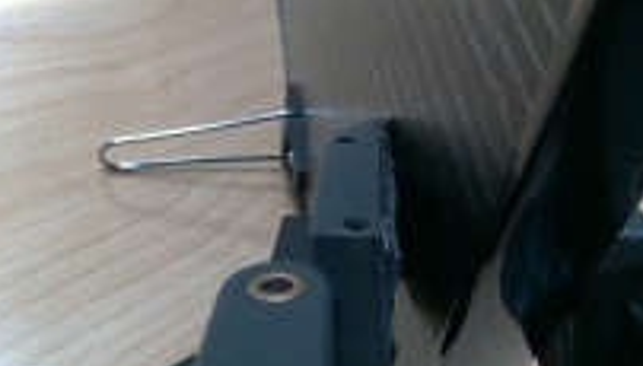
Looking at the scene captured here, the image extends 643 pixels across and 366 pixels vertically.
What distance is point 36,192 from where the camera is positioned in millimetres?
237

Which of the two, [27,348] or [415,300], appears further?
[27,348]

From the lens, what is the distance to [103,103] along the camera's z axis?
0.889 ft

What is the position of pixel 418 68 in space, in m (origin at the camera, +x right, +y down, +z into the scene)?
(0.014, -0.016, 0.096)

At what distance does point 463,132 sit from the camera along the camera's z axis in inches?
3.11

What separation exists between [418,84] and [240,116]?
20.4cm

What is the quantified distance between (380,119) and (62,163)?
16.0cm

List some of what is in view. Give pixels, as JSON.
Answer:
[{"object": "thin wire clip", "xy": [186, 151]}]

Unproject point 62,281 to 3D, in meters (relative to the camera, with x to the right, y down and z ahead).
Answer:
(-0.080, 0.031, 0.221)

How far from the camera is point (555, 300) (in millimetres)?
73

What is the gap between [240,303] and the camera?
73mm

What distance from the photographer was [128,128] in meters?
0.268

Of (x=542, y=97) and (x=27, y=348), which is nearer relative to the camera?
(x=542, y=97)

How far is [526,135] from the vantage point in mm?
62

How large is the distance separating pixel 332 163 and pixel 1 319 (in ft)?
0.493

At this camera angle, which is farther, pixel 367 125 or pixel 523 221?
pixel 367 125

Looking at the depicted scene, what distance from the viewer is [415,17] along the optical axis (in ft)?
0.319
